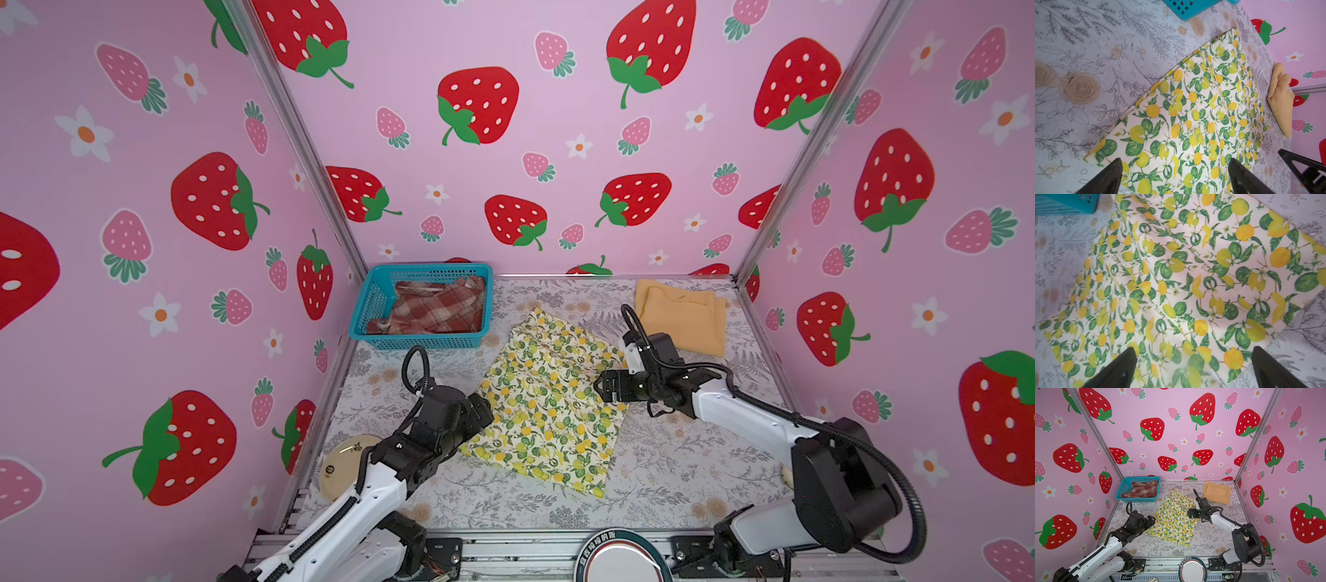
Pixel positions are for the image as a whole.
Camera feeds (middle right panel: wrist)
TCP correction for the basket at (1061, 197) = left 25cm; up 12cm
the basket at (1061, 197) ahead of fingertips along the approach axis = 22cm
